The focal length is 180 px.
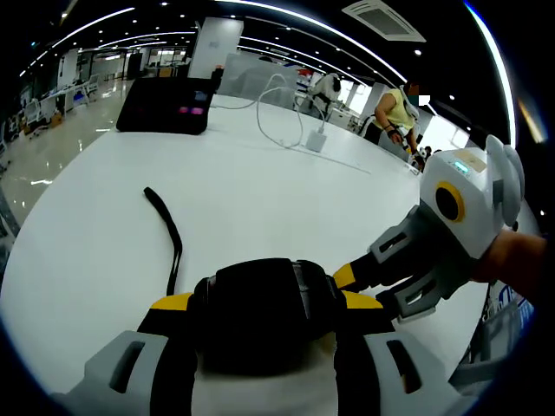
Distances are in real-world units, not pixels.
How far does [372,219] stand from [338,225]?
10.5 centimetres

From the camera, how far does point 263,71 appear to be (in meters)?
0.864

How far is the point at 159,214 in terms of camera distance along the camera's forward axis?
19.0 centimetres

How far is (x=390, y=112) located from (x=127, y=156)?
62.35 inches

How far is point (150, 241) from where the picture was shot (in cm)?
16.2

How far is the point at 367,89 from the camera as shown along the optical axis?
4.495 metres

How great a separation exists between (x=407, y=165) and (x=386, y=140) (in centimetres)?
26.4

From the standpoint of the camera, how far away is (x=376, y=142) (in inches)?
48.65

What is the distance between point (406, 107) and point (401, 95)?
9.8cm

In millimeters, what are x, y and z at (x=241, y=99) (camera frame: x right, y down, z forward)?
(-163, -592, 838)

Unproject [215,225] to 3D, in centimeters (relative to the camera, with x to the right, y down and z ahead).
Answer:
(-6.6, 1.8, 20.6)

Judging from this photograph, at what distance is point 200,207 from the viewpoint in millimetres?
219

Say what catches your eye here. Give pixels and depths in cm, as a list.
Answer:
- black rounded plastic tape measure (265,316): 7.4 cm

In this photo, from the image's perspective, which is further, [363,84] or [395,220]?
[363,84]

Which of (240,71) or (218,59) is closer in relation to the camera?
(240,71)

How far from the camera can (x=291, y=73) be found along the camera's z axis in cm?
91.0

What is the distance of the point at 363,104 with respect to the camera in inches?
187.31

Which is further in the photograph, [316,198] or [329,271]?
[316,198]
